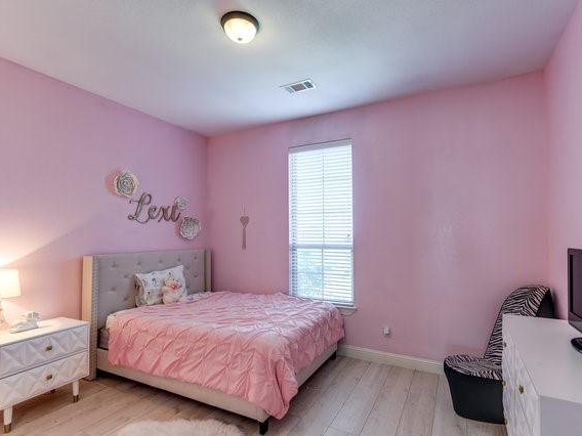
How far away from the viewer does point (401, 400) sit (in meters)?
2.43

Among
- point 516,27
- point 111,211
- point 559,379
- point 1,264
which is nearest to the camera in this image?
point 559,379

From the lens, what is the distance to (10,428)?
2134mm

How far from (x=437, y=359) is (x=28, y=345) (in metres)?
3.34

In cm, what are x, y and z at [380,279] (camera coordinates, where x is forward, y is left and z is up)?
(318, -93, -64)

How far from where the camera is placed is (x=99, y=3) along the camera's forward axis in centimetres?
187

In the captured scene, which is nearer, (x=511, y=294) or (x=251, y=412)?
(x=251, y=412)

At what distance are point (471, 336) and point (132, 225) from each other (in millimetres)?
3602

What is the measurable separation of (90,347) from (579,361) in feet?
11.5

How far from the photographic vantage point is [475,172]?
2796 millimetres

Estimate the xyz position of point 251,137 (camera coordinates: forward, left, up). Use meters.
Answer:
(4.11, 0.52, 1.07)

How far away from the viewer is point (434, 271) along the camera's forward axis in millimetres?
2927

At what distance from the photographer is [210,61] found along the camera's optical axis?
2.49m

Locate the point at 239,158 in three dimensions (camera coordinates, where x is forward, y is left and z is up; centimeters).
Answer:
(418, 70, 81)

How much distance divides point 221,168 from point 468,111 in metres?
3.03

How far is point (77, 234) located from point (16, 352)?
111 cm

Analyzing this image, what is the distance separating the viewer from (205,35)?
7.06ft

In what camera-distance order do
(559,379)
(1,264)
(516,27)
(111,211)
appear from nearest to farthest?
(559,379)
(516,27)
(1,264)
(111,211)

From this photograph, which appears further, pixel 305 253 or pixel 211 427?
pixel 305 253

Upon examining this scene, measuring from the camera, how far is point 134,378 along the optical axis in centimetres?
268

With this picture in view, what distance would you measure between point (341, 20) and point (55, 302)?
128 inches

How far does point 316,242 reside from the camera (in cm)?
360

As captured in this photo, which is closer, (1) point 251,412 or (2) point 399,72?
(1) point 251,412
